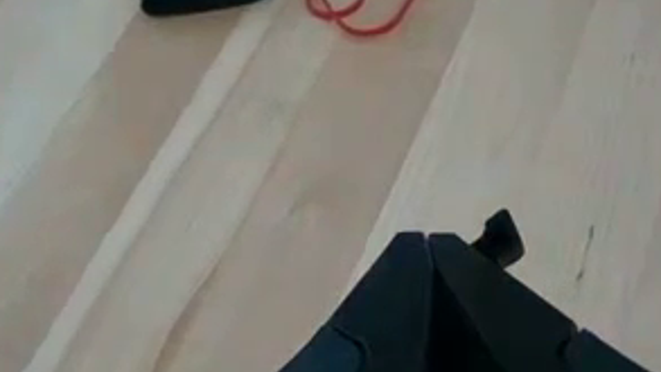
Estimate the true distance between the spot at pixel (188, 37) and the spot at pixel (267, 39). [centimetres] 3.5 cm
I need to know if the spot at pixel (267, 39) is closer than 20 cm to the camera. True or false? false
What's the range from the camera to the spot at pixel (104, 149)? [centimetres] 29.8 cm
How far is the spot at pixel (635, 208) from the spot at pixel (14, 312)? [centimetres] 23.1 cm
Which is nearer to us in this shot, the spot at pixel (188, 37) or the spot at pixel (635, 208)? the spot at pixel (635, 208)
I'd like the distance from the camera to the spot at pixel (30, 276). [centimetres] 27.8 cm
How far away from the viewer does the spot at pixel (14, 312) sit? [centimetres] 27.2 cm
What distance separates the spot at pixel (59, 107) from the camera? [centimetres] 30.9 cm
